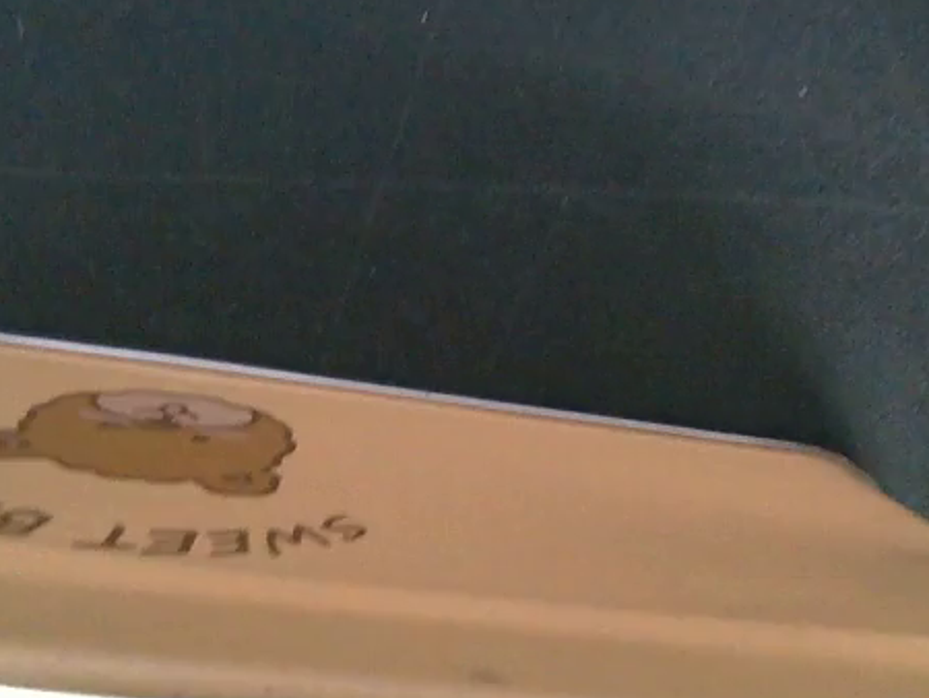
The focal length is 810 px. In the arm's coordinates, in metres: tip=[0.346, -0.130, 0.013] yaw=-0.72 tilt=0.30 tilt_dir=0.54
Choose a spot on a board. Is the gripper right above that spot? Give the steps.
Board: pixel (52, 515)
Spot straight below the gripper: (462, 605)
Gap right in the image: about -0.028 m
Gap up in the image: about 0.031 m
Image right, in the arm's axes = (cos(yaw), sin(yaw)) = (cos(-0.72), sin(-0.72)) = (0.752, -0.659)
Image up, in the arm's axes = (-sin(yaw), cos(yaw)) = (0.659, 0.752)
Move = gap right * image right + gap up * image up = -0.028 * (0.752, -0.659) + 0.031 * (0.659, 0.752) = (-0.001, 0.042) m
Goal = tip + move = (0.346, -0.130) + (-0.001, 0.042) = (0.345, -0.088) m
Length of the move = sqrt((-0.001)^2 + 0.042^2) = 0.042 m
Lined up (within 0.02 m)? 0.042 >= 0.02, so no
